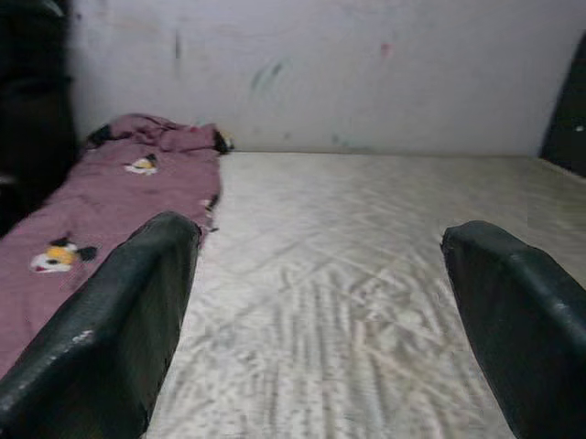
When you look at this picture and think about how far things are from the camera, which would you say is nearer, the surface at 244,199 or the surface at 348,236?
The surface at 348,236.
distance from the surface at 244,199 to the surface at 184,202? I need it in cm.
17.8 centimetres.
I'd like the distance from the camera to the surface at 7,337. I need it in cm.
56.5 centimetres.
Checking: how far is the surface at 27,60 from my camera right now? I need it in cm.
97.4 centimetres.
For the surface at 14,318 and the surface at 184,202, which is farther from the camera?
The surface at 184,202.
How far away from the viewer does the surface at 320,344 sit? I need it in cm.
60.6 centimetres.
